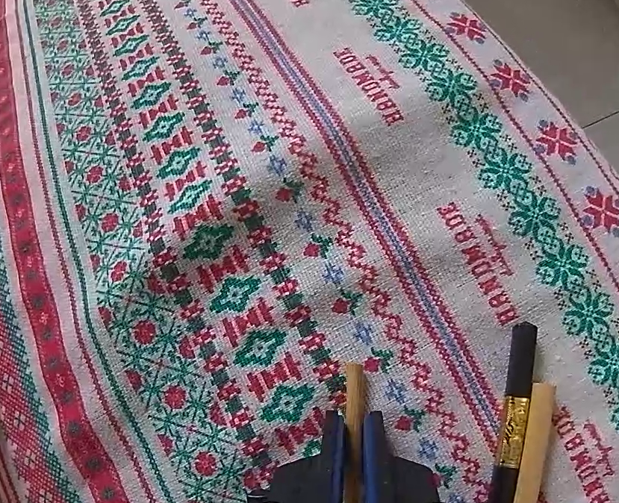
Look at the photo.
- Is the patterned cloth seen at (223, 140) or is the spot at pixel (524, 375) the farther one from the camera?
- The patterned cloth seen at (223, 140).
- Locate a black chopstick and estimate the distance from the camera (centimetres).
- (516, 416), 11 centimeters
